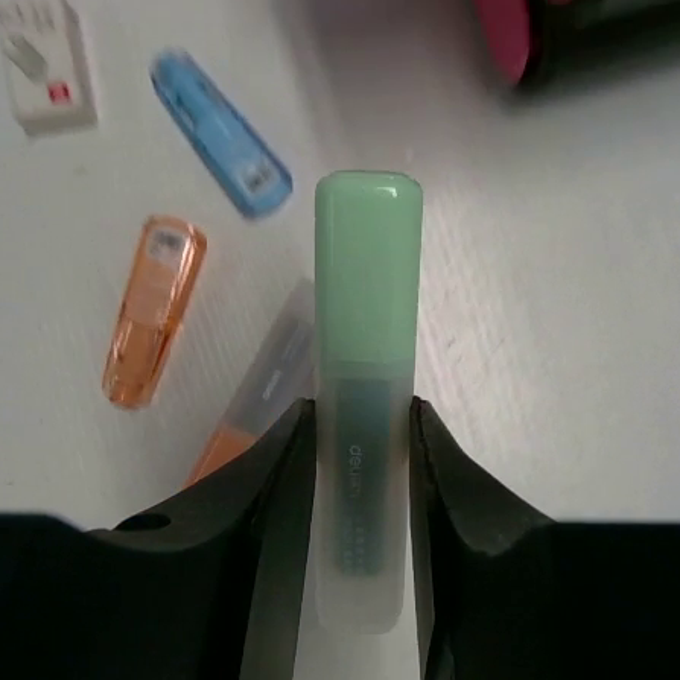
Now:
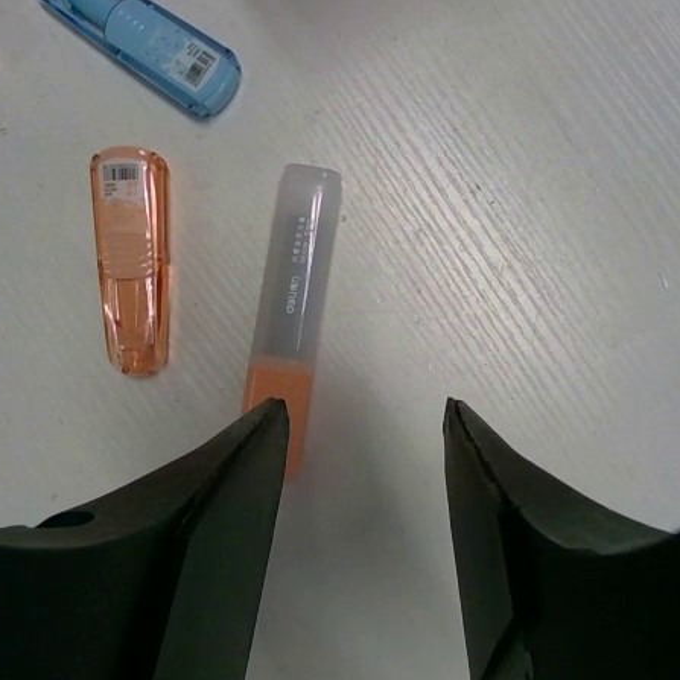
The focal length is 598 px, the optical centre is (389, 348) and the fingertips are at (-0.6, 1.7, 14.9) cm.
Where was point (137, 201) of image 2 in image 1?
[173, 267]
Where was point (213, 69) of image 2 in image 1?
[270, 185]
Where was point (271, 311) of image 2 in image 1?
[250, 391]
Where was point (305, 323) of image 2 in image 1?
[271, 410]
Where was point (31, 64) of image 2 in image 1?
[127, 126]
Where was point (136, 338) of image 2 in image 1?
[130, 375]
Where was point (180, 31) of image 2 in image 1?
[255, 146]
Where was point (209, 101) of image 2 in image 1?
[258, 206]
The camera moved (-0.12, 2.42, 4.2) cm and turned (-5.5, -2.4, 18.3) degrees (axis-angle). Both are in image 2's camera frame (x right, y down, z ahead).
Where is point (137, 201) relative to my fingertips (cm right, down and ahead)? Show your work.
In image 1: (173, 267)
Lens distortion: small
Corrected for the turn = (173, 267) rotated by (5.5, 2.4, -18.3) degrees = (175, 279)
Parallax in y = 279 - 201 = 78 px
Pixels from centre = 279 - 348 = -69 px
Depth = (focal length * move down - pixels from centre * move ahead) / parallax = (598 * 2.42 - (-69) * 4.2) / 78 = (1447.16 - (-289.8)) / 78 = 1736.96 / 78 = 22.3 cm
Right of the camera = (x - centre x) * depth / focal length = (137 - 389) * 22.3 / 598 = -9.4 cm
Down from the camera = (y - centre y) * depth / focal length = (201 - 348) * 22.3 / 598 = -5.5 cm
Offset = (right, down, depth) - fingertips = (-9.4, -5.5, 22.3) - (-0.6, 1.7, 14.9) = (-8.8, -7.2, 7.4) cm
Between the fingers? no
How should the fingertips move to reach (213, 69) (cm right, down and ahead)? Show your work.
In image 1: (270, 185)
Lens distortion: small
Corrected for the turn = (270, 185) rotated by (5.5, 2.4, -18.3) degrees = (237, 167)
Parallax in y = 167 - 69 = 98 px
Pixels from centre = 167 - 348 = -181 px
Depth = (focal length * move down - pixels from centre * move ahead) / parallax = (598 * 2.42 - (-181) * 4.2) / 98 = (1447.16 - (-760.2)) / 98 = 2207.36 / 98 = 22.5 cm
Right of the camera ~ -6.7 cm
Down from the camera ~ -10.7 cm
Offset = (right, down, depth) - fingertips = (-6.7, -10.7, 22.5) - (-0.6, 1.7, 14.9) = (-6.1, -12.4, 7.6) cm
Between the fingers? no
